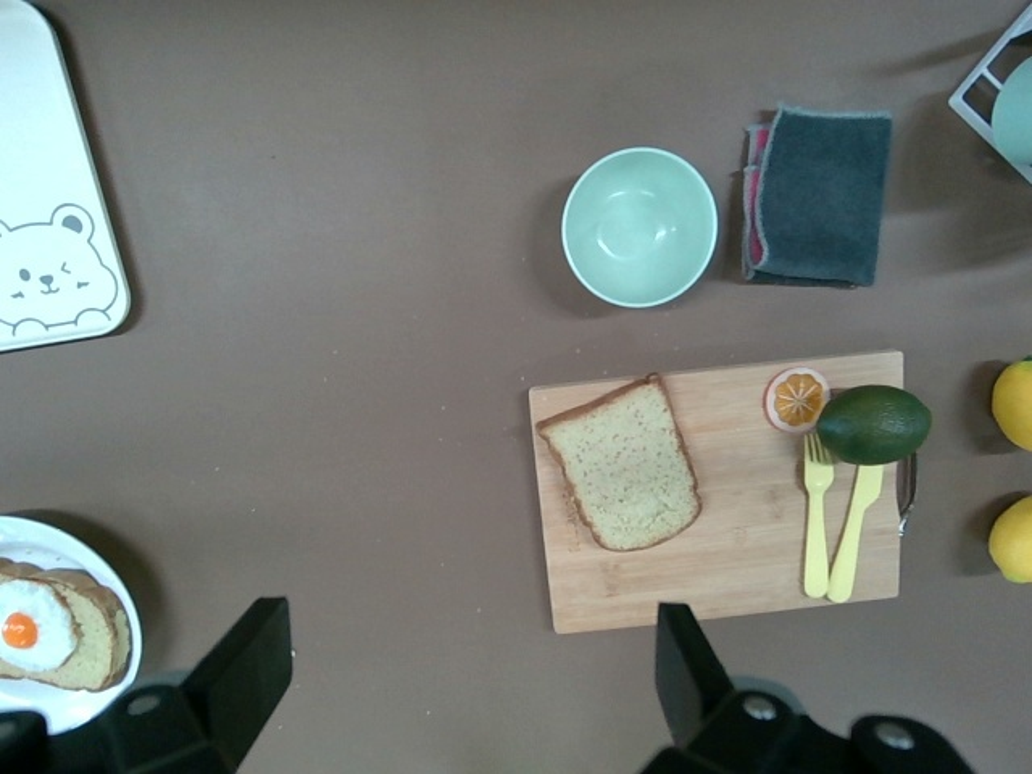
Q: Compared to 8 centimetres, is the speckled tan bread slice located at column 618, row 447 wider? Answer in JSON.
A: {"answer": true}
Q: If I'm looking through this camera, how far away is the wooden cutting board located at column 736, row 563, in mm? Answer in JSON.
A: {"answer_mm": 580}
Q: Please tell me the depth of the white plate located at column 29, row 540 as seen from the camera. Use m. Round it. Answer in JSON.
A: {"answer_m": 0.56}
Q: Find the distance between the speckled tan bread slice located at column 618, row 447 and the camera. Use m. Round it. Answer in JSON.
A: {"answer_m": 0.53}
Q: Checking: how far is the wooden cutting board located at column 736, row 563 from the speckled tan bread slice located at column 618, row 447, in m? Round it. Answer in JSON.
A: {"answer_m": 0.17}
